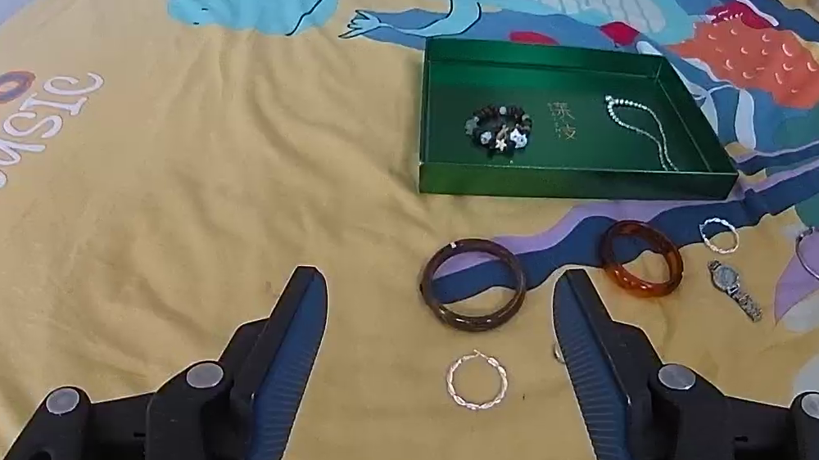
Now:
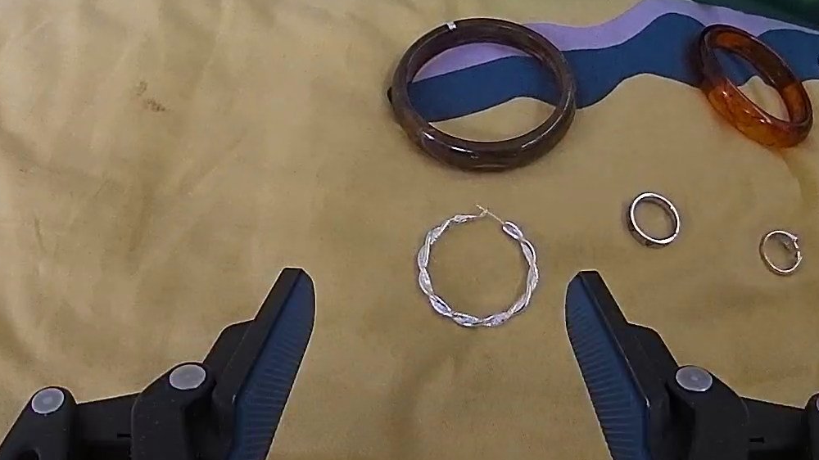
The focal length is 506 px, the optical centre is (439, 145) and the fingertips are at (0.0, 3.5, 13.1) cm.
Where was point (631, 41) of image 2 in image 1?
[562, 242]
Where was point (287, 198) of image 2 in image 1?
[374, 352]
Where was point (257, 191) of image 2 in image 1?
[356, 349]
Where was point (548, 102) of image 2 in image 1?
[510, 288]
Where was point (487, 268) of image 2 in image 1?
[481, 381]
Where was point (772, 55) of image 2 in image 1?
[658, 234]
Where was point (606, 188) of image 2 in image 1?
[543, 336]
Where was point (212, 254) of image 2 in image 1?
[338, 384]
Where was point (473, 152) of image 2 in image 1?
[470, 322]
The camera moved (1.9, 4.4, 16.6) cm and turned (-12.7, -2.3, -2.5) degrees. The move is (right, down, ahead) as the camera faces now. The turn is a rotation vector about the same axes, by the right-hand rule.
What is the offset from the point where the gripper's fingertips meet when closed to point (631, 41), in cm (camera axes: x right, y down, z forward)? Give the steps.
Same point in image 1: (562, 242)
Lens distortion: too large to triangulate
Depth ~ 22.5 cm
Right of the camera ~ 9.1 cm
Down from the camera ~ -5.0 cm
Offset = (right, down, depth) - fingertips = (9.1, -5.0, 22.5) - (0.0, 3.5, 13.1) = (9.1, -8.5, 9.4) cm
Between the fingers? no
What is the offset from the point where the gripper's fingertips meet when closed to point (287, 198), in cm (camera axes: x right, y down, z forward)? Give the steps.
Same point in image 1: (374, 352)
Lens distortion: small
With the camera's turn undone = (374, 352) rotated by (12.7, 2.3, 2.5) degrees = (392, 227)
Shift in x = 392 - 287 = 105 px
Pixels from centre = 392 - 439 = -47 px
Depth = (focal length * move right - pixels from centre * move ahead) / shift = (506 * 1.9 - (-47) * 16.6) / 105 = (961.4 - (-780.2)) / 105 = 1741.6 / 105 = 16.6 cm
Right of the camera ~ -5.2 cm
Down from the camera ~ 1.8 cm
Offset = (right, down, depth) - fingertips = (-5.2, 1.8, 16.6) - (0.0, 3.5, 13.1) = (-5.2, -1.7, 3.5) cm
Between the fingers? no
